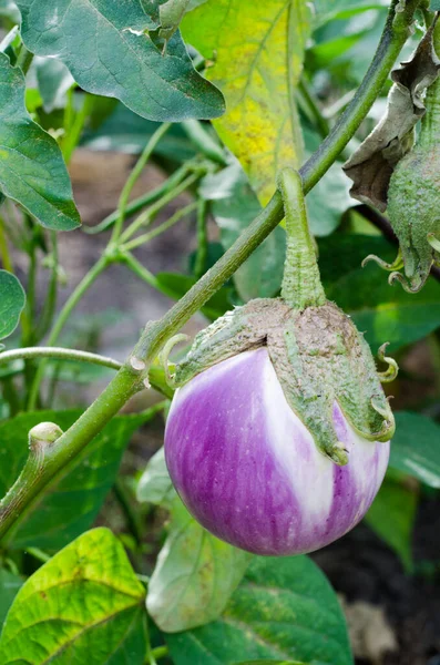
Q1. need distance the large green leaf @ (186, 562) to the purple and white striped eggplant @ (282, 413)
Answer in a sentence.
A1. A straight line from the large green leaf @ (186, 562) to the purple and white striped eggplant @ (282, 413) would be 20.4 centimeters long.

Q2. Determine the distance from the spiny stem @ (298, 247) to the green sepal @ (305, 365). Answer in a sentence.
A2. The estimated distance from the green sepal @ (305, 365) to the spiny stem @ (298, 247) is 4.6 centimeters.

Q3. Range to the large green leaf @ (186, 562)? Answer in a sentence.
A3. The photo places the large green leaf @ (186, 562) at a depth of 68.7 centimeters.

Q4. How far is the purple and white striped eggplant @ (282, 413) from where the picture was taken? Answer in a sentence.
A4. The camera sees the purple and white striped eggplant @ (282, 413) at a depth of 50.6 centimeters.

Q5. Compute the norm of the vector from pixel (188, 111) to pixel (106, 472). Answer in a sentence.
A5. The straight-line distance between pixel (188, 111) and pixel (106, 472) is 25.8 centimeters.

Q6. What's the z-distance of the green sepal @ (305, 365) from the camera? Answer in a sentence.
A6. The green sepal @ (305, 365) has a depth from the camera of 51.7 centimeters.

